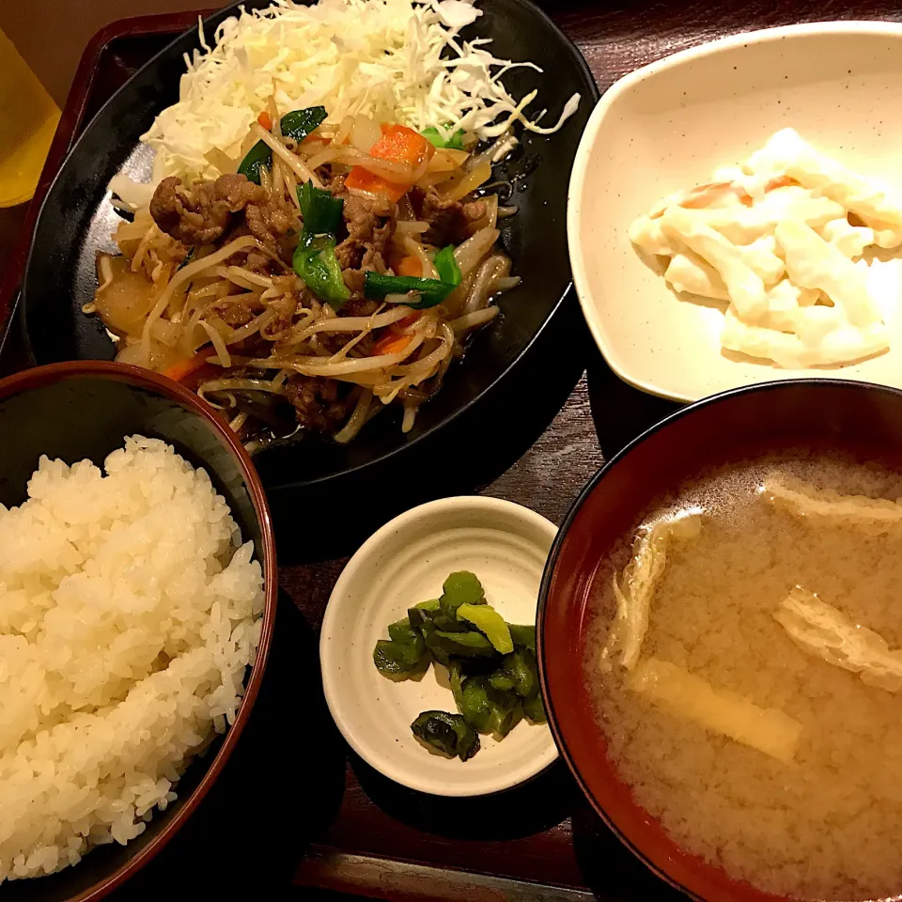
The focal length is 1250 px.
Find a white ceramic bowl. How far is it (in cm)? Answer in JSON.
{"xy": [387, 600], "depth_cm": 40.8}
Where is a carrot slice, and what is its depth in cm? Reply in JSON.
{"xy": [396, 153], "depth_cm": 45.8}
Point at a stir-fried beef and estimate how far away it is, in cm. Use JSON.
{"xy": [202, 207], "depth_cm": 45.1}
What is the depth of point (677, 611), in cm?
35.2
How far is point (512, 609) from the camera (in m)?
0.40
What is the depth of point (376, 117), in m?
0.48
